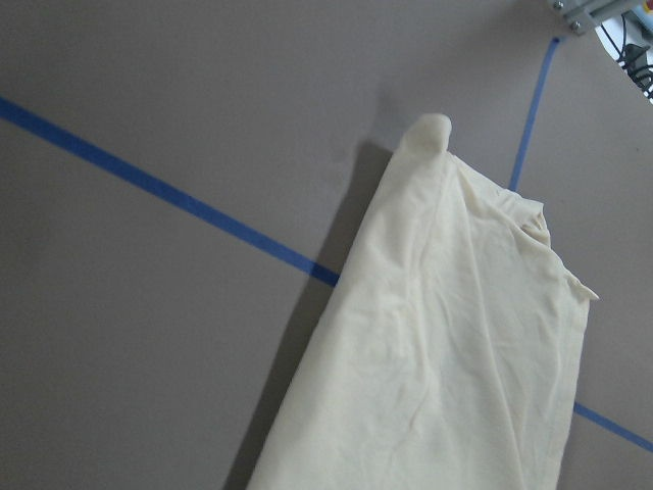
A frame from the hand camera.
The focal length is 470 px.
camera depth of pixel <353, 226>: 34.2 centimetres.
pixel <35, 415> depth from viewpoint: 23.2 centimetres.
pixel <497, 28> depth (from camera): 44.6 centimetres.
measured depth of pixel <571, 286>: 47.2 centimetres.
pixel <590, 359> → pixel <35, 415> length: 47.7 centimetres.
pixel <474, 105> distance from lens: 42.1 centimetres.
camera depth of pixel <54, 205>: 24.5 centimetres.
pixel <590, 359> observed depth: 47.7 centimetres.
